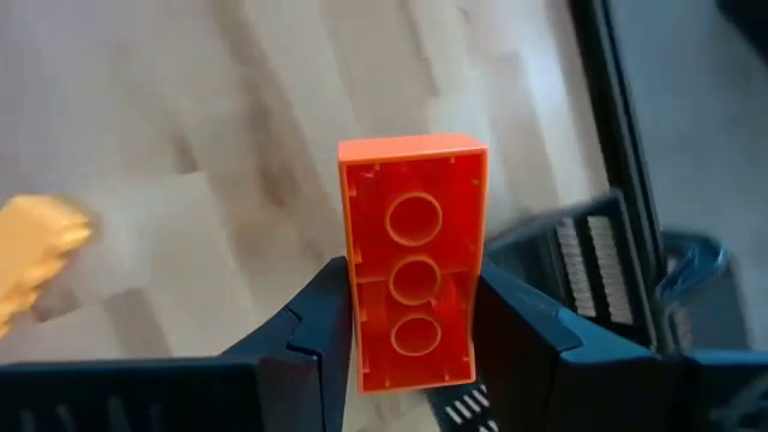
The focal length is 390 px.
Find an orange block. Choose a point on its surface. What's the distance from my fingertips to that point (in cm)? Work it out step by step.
Where the fingertips would meet: at (419, 280), depth: about 10.9 cm
Orange block: at (414, 178), depth: about 8.3 cm
Ahead = object depth - fingertip depth = 8.3 - 10.9 = -2.6 cm
Right of the fingertips: about -0.4 cm
Down from the fingertips: about -2.6 cm
Distance = sqrt(ahead^2 + right^2 + down^2) = sqrt((-2.6)^2 + (-0.4)^2 + (-2.6)^2) = 3.7 cm
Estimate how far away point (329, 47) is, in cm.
22.2
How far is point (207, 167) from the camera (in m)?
0.200
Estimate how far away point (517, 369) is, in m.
0.076
